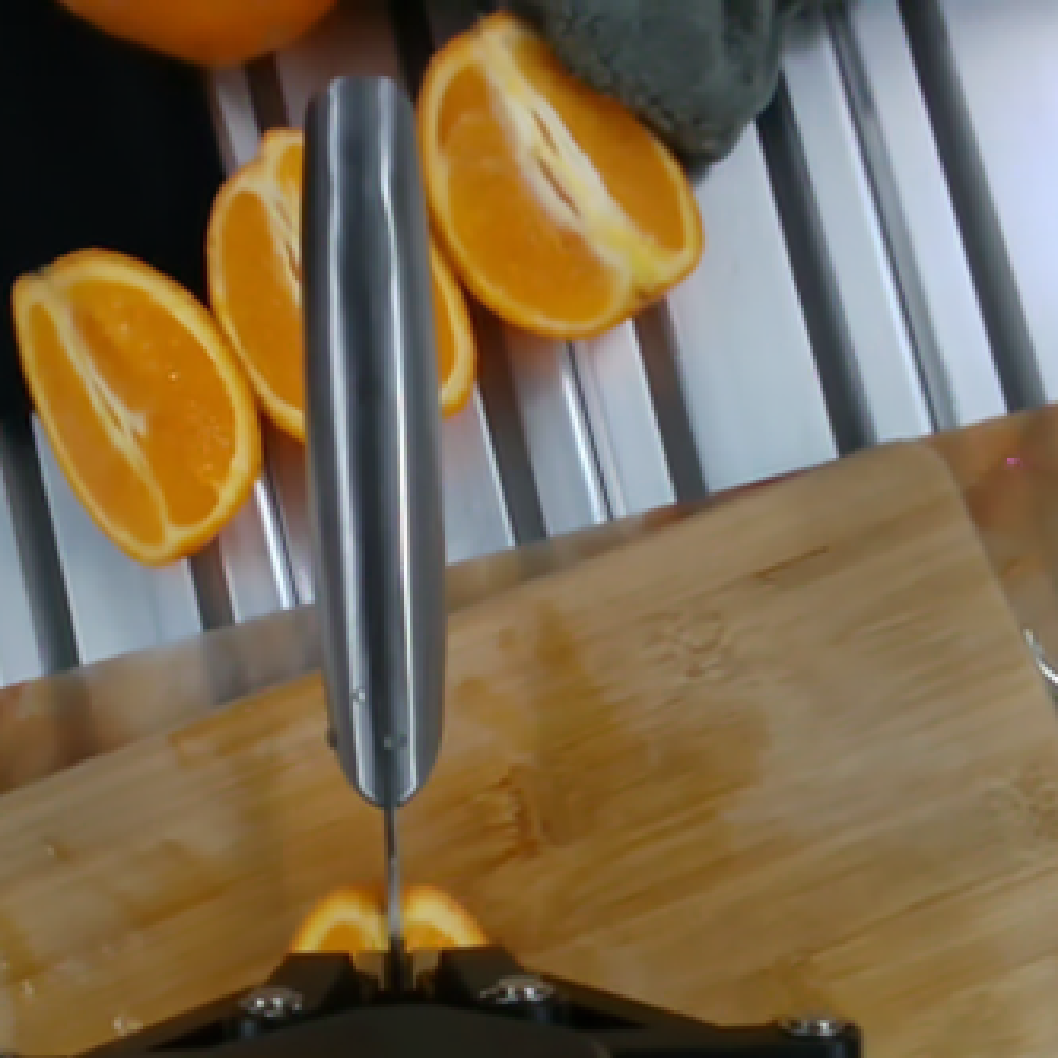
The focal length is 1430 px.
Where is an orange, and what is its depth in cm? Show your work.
Location: (557, 179)
Edges: (427, 78), (650, 300)
Size in the image = sqrt((650 - 427)^2 + (300 - 78)^2) = 315 px
Real size ≈ 7.3 cm
Distance from the camera = focal length * real size / size in the image = 1430 * 7.3 / 315 = 33.1 cm
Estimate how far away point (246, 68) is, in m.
0.36
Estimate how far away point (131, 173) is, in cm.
36.3
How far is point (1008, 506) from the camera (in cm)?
34.1
